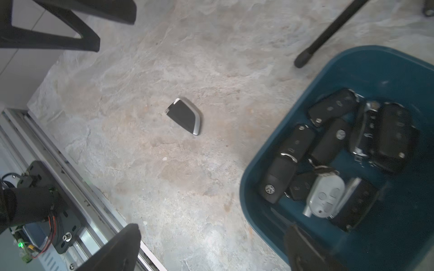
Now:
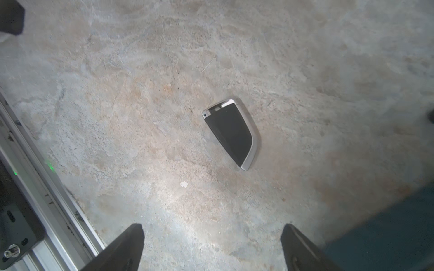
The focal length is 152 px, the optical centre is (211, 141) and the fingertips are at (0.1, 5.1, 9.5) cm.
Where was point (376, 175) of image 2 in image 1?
[278, 109]
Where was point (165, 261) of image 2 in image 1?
[163, 215]
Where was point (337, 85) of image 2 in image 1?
[237, 70]
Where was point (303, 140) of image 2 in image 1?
[228, 106]
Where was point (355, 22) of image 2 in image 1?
[236, 36]
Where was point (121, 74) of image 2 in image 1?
[119, 109]
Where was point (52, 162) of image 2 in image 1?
[87, 174]
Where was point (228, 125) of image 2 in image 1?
[179, 111]
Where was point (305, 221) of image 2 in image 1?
[244, 154]
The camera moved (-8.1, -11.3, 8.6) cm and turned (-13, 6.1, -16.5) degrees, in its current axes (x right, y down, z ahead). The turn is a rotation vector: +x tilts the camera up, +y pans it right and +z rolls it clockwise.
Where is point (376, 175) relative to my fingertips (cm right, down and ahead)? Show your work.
Match in image 1: (278, 109)
Lens distortion: small
Without the rotation = (278, 109) rotated by (13, -6.1, 16.5) degrees = (274, 92)
Shift in x = 274 - 376 = -102 px
Pixels from centre = 274 - 211 = 63 px
Depth = (focal length · move right - pixels from centre · move ahead) / shift = (152 · (-8.1) - 63 · 8.6) / (-102) = (-1231.2 - 541.8) / (-102) = -1773 / (-102) = 17.4 cm
Right of the camera ≈ 18.9 cm
Down from the camera ≈ 3.6 cm
Offset = (right, down, depth) - fingertips = (18.9, 3.6, 17.4) - (0.1, 5.1, 9.5) = (18.8, -1.5, 7.9) cm
If I closed now, would that point be between the fingertips? no
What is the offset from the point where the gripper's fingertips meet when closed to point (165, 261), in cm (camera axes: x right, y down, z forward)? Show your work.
Match in image 1: (163, 215)
Lens distortion: small
Without the rotation = (163, 215) rotated by (13, -6.1, 16.5) degrees = (135, 161)
Shift in y = 161 - 261 = -100 px
Pixels from centre = 161 - 141 = 20 px
Depth = (focal length · move down - pixels from centre · move ahead) / shift = (152 · (-11.3) - 20 · 8.6) / (-100) = (-1717.6 - 172) / (-100) = -1889.6 / (-100) = 18.9 cm
Right of the camera ≈ -5.7 cm
Down from the camera ≈ 13.9 cm
Offset = (right, down, depth) - fingertips = (-5.7, 13.9, 18.9) - (0.1, 5.1, 9.5) = (-5.8, 8.8, 9.4) cm
If I closed now, would that point be between the fingertips? no
